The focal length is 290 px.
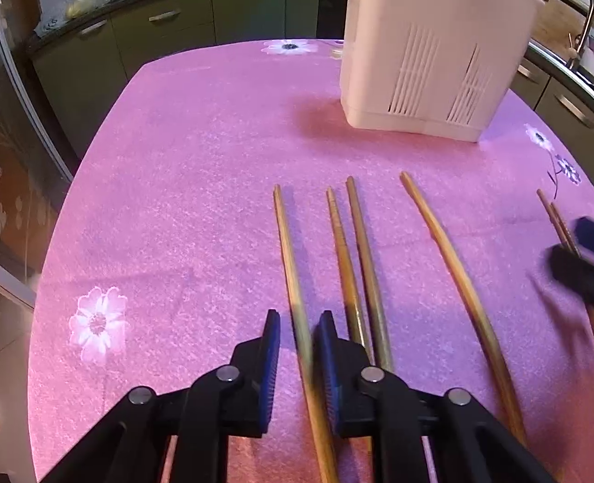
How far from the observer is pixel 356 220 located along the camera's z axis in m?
0.16

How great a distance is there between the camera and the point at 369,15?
0.13 m

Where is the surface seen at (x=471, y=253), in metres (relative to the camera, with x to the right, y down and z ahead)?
(0.108, 0.007, 0.152)

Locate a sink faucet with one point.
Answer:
[590,10]

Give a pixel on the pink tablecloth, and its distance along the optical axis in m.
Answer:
(190, 170), 0.180 m

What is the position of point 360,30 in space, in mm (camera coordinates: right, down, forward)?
(41, -137, 144)

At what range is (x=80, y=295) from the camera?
12.7cm

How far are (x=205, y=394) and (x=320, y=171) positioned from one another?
0.15m

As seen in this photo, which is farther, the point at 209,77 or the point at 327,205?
the point at 209,77

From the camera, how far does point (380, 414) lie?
0.06 metres

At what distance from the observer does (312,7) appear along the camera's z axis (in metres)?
1.00

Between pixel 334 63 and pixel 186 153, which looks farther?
pixel 334 63

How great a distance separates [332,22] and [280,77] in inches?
42.86

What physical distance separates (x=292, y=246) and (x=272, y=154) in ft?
0.25

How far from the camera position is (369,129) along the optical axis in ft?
0.69

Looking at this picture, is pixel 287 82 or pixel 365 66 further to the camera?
pixel 287 82

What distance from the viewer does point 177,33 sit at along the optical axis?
3.191 feet

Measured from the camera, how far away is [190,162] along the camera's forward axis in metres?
0.18

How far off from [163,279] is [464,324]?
0.16m

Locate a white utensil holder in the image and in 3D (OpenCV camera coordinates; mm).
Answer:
[431, 40], at (88, -134, 138)
